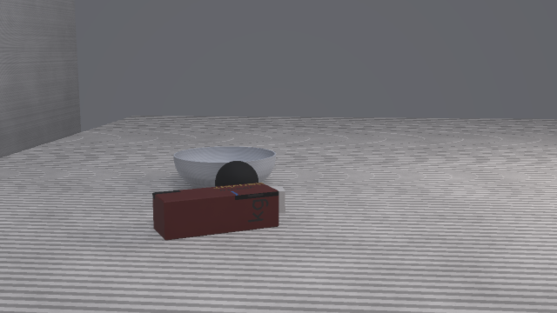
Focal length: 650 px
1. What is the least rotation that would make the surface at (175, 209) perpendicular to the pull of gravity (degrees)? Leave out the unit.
90
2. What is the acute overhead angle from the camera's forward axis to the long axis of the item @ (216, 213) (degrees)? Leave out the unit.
66
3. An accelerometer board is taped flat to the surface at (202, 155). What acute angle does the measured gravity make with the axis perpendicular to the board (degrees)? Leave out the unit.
79
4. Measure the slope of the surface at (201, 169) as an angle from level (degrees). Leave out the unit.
81
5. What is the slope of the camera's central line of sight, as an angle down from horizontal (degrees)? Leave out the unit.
9
